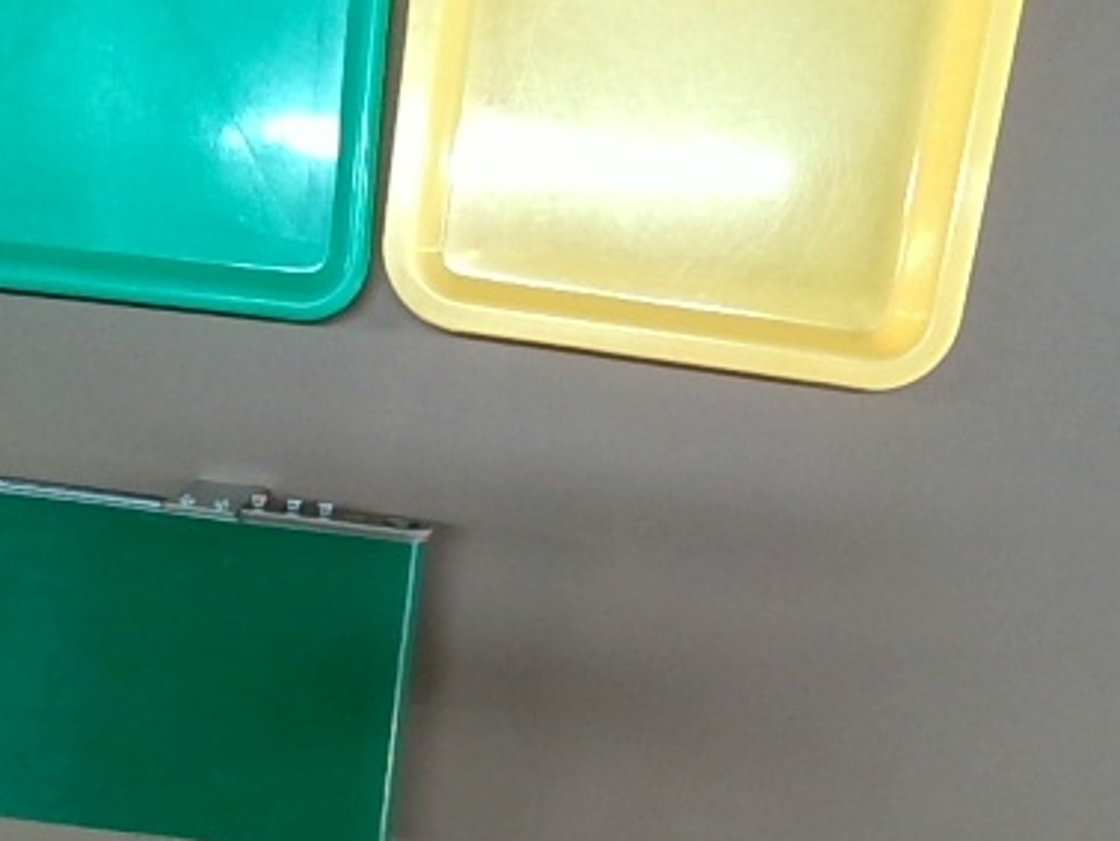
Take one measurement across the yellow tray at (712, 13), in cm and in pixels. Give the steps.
Real size ≈ 26.4 cm
Opposite edges: (411, 18), (1002, 88)
Apparent size = sqrt((1002 - 411)^2 + (88 - 18)^2) = 595 px
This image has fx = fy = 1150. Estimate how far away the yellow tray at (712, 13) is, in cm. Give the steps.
Depth = focal length * real size / apparent size = 1150 * 26.4 / 595 = 51.0 cm
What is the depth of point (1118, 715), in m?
0.585
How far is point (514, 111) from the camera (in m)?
0.531
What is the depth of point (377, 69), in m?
0.514
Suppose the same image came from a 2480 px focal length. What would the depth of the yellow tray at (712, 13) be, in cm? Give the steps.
Depth = focal length * real size / apparent size = 2480 * 26.4 / 595 = 110.0 cm
